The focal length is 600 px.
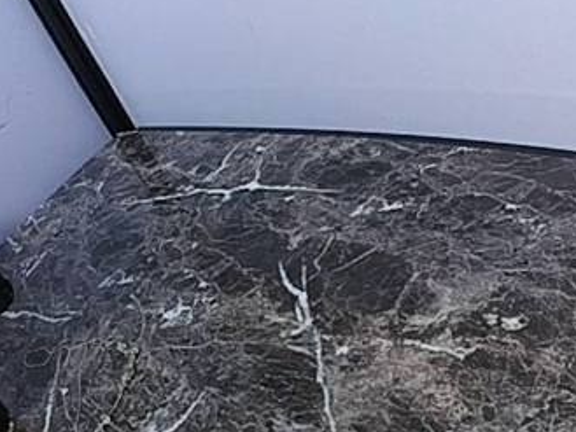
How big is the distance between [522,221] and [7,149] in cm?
68.2

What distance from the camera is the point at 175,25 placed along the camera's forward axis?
0.680 m

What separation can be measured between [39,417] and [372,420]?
0.280 m

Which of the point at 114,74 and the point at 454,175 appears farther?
the point at 114,74

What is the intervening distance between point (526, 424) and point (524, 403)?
0.013m

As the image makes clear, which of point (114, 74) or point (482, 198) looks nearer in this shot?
point (482, 198)

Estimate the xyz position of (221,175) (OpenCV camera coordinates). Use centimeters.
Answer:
(-6.9, -4.2, 62.1)

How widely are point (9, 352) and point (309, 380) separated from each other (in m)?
0.330

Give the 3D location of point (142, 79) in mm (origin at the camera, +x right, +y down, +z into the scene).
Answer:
(-200, -191, 804)

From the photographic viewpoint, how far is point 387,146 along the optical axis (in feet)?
1.780

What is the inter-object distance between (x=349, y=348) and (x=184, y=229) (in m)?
0.247

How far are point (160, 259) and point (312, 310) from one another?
0.188 meters

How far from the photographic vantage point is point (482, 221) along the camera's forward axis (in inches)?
16.44

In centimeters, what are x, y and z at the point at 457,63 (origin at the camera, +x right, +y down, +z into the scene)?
(14.2, -13.2, 48.7)

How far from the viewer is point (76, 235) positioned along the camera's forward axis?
65.7 cm

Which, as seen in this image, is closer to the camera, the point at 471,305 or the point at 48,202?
the point at 471,305

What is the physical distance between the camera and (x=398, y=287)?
15.71 inches

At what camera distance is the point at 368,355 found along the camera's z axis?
0.363 metres

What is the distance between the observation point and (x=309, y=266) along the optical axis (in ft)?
1.483

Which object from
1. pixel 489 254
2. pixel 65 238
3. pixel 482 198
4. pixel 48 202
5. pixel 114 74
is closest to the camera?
pixel 489 254

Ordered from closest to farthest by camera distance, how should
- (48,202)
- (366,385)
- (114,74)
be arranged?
(366,385), (48,202), (114,74)

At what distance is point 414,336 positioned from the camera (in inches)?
14.22

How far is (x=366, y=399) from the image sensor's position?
0.337 metres
